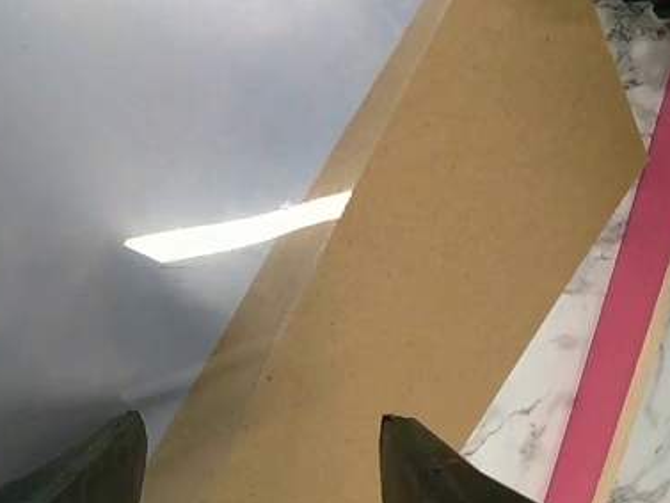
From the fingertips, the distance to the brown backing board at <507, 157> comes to 113 mm.
